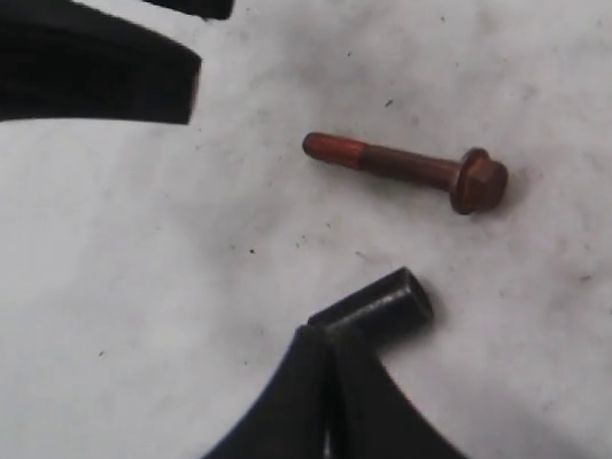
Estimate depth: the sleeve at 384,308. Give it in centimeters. 15.9
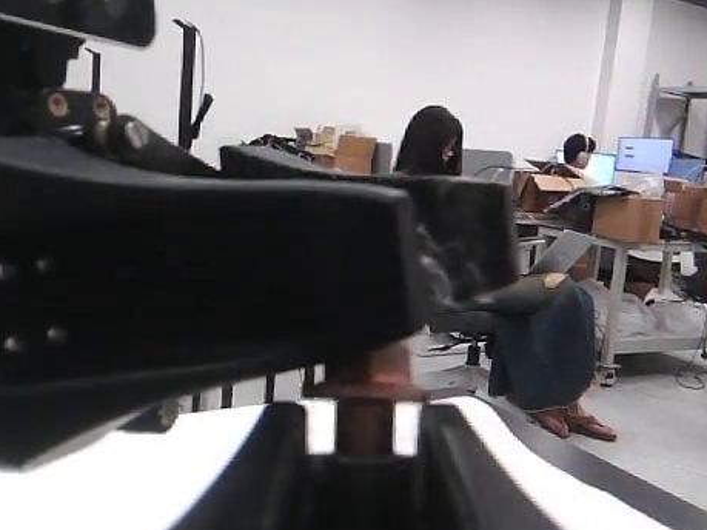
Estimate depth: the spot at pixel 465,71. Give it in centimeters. 548.3
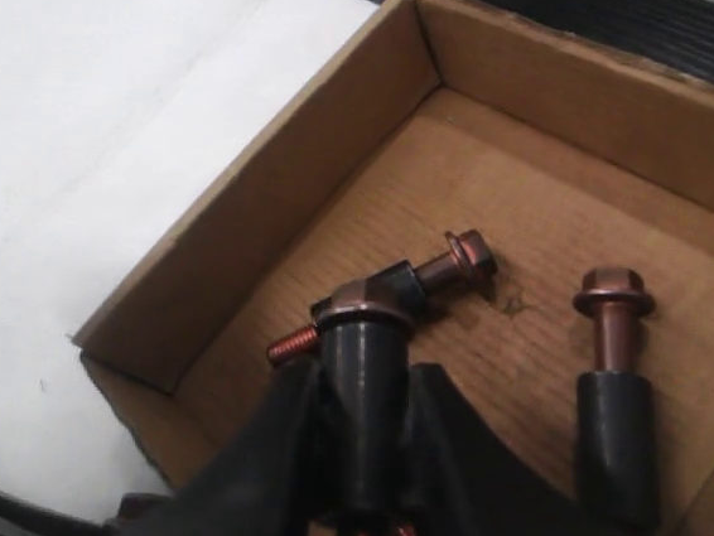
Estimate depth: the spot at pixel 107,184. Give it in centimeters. 26.4
